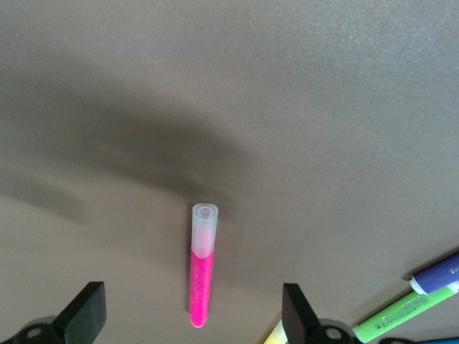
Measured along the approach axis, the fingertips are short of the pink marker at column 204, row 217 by 0.020 m.
